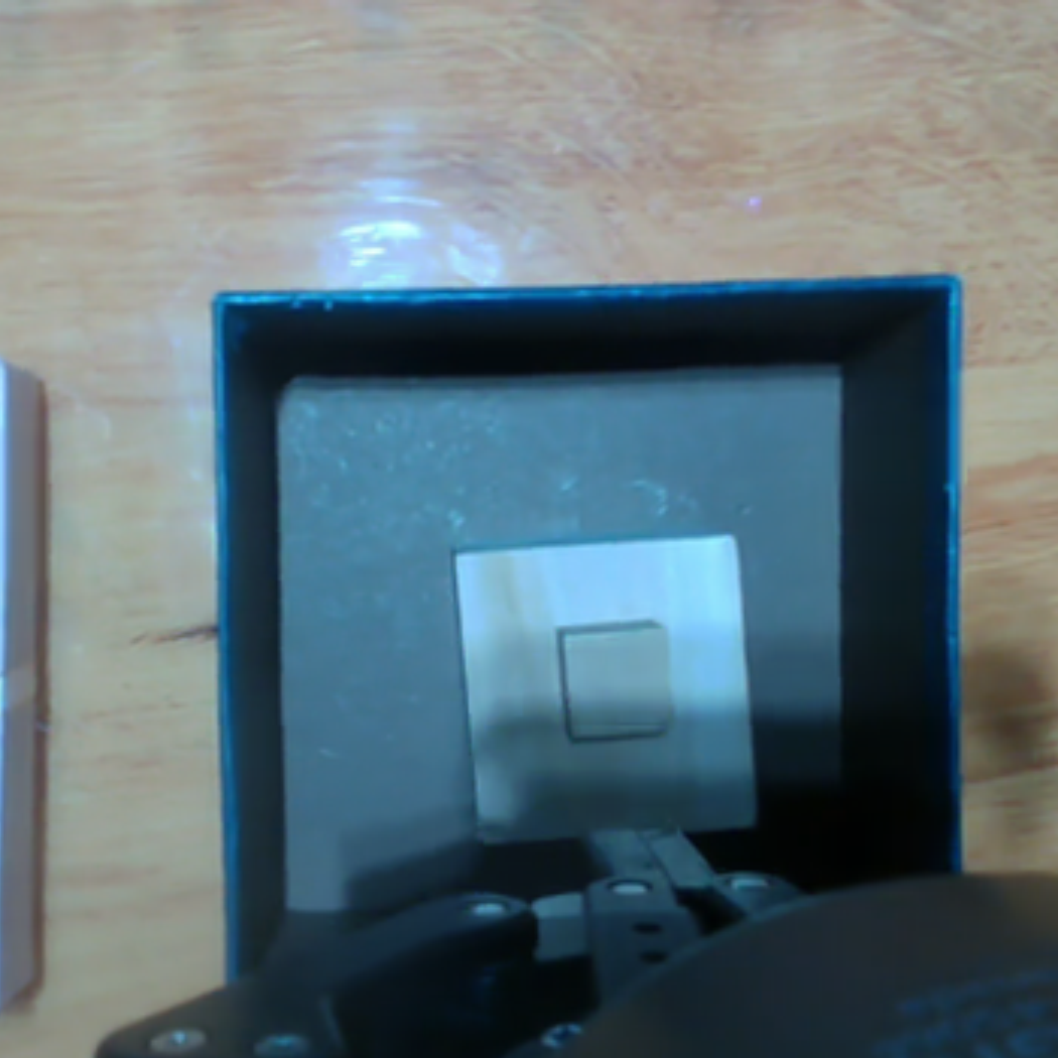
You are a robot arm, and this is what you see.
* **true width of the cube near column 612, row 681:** 2 centimetres.
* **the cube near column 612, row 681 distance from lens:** 28 centimetres.
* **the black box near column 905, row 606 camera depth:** 30 centimetres.
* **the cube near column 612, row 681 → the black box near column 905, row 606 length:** 7 centimetres.
